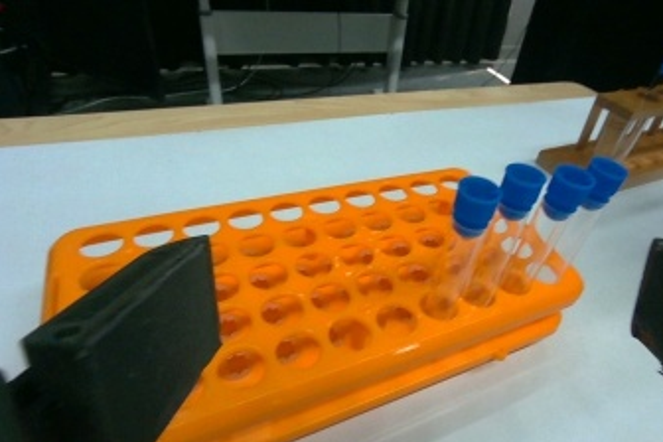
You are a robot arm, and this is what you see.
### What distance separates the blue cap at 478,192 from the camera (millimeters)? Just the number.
160

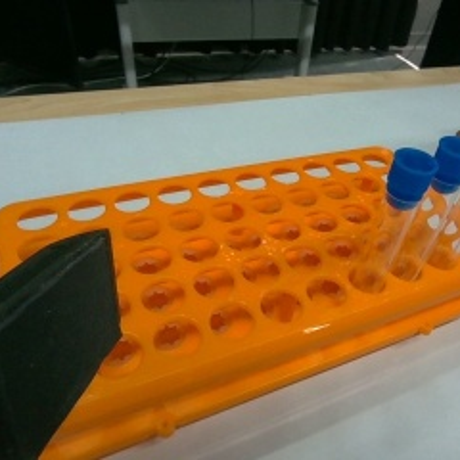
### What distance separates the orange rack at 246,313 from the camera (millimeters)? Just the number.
175

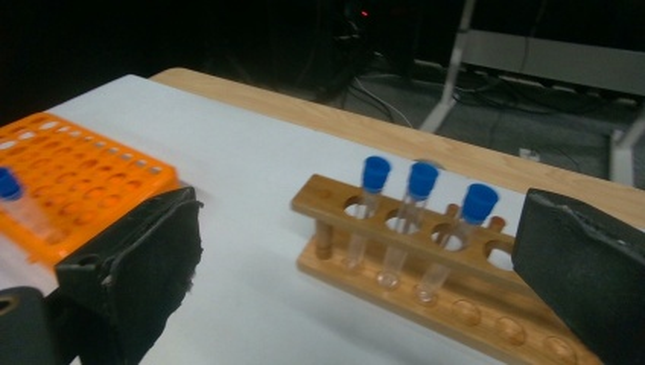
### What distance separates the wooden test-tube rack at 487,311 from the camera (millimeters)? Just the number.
240

